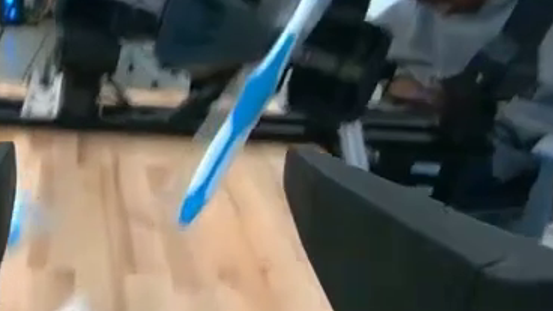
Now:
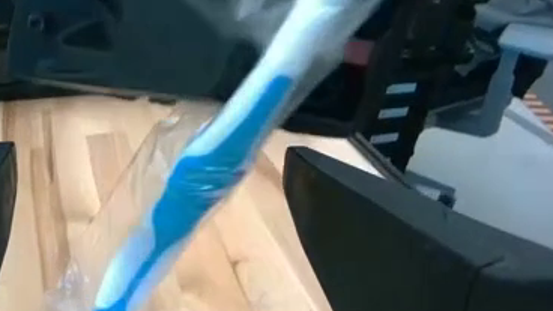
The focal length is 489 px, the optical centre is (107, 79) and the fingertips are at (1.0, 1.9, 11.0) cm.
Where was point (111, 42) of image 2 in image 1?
[214, 40]
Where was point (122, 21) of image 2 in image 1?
[220, 31]
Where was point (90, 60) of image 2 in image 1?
[203, 49]
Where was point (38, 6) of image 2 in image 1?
[175, 23]
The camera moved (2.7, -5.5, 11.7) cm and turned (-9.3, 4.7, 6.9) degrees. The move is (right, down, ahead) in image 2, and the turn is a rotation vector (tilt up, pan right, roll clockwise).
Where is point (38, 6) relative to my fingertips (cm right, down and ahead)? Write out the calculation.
Same point in image 1: (175, 23)
Lens distortion: small
Without the rotation = (175, 23) rotated by (9.3, -4.7, -6.9) degrees = (124, -64)
Shift in x = 124 - 38 = 86 px
Pixels from centre = 124 - 107 = 17 px
Depth = (focal length × move right - pixels from centre × move ahead) / shift = (489 × 2.7 - 17 × 11.7) / 86 = (1320.3 - 198.9) / 86 = 1121.4 / 86 = 13.0 cm
Right of the camera = (x - centre x) × depth / focal length = (38 - 107) × 13.0 / 489 = -1.8 cm
Down from the camera = (y - centre y) × depth / focal length = (6 - 79) × 13.0 / 489 = -1.9 cm
From the fingertips = (right, down, depth) - fingertips = (-1.8, -1.9, 13.0) - (1.0, 1.9, 11.0) = (-2.8, -3.8, 2.0) cm
Between the fingers? no
